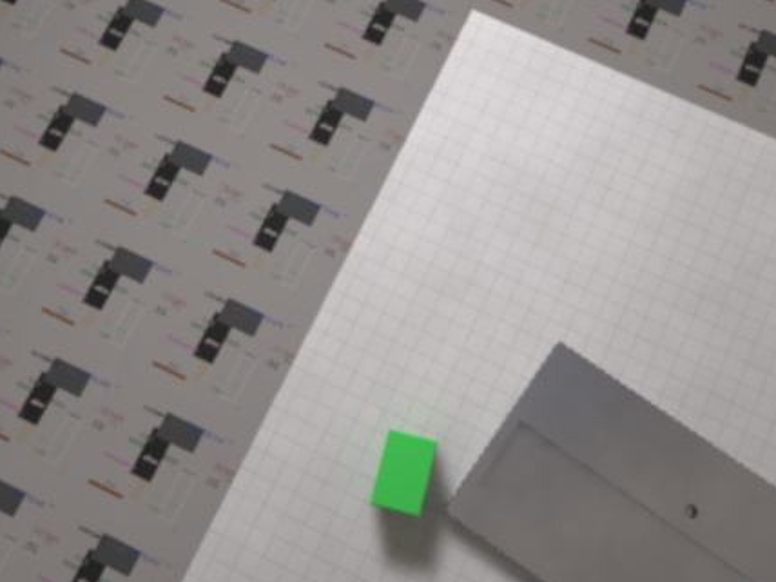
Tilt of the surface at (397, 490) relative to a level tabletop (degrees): 0°
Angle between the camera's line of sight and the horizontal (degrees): 77°
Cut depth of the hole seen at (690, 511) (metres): 0.010 m
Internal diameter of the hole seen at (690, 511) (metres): 0.010 m
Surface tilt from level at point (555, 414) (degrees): 0°
